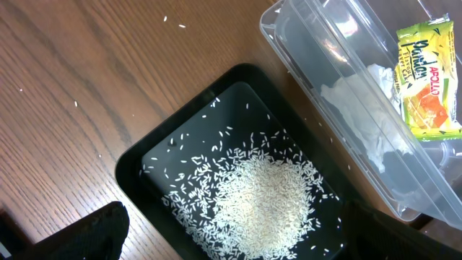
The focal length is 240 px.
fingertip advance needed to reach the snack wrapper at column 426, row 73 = 18.7 cm.
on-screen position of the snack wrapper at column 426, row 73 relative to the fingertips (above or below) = Above.
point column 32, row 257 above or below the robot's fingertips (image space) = Below.
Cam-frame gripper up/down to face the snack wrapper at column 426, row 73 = Up.
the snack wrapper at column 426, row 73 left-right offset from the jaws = Right by 21.3 cm.
